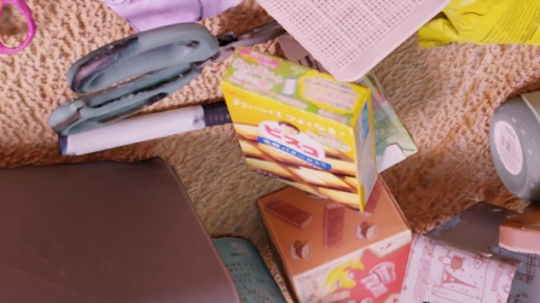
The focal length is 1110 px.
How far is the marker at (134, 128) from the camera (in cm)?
74.0
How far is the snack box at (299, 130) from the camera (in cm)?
71.3
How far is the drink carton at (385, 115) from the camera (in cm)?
74.8
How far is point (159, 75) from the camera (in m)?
0.659
